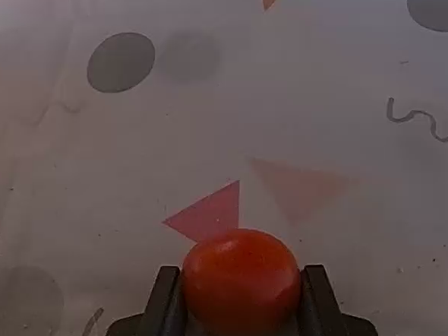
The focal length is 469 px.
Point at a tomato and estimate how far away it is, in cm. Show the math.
Position in the image: (242, 284)
Opposite edges: (183, 284), (299, 284)
Span in pixels = 299 - 183 = 116 px
Real span ≈ 2.8 cm
Distance from the camera = focal length · real span / span in pixels = 469 · 2.8 / 116 = 11.3 cm
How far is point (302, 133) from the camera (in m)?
0.157
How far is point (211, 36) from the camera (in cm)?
19.0
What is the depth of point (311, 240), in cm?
13.2
